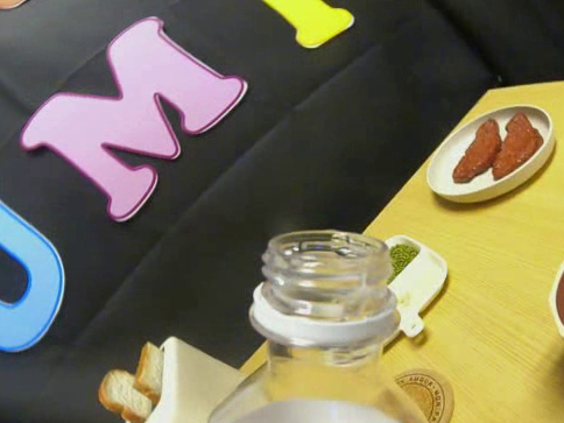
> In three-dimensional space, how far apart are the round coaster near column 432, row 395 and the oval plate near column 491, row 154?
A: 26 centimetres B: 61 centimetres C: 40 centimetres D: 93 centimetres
C
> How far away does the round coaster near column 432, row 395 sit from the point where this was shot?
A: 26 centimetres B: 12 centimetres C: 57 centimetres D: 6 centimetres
A
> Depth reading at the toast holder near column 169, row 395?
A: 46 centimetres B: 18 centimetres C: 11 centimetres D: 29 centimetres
D
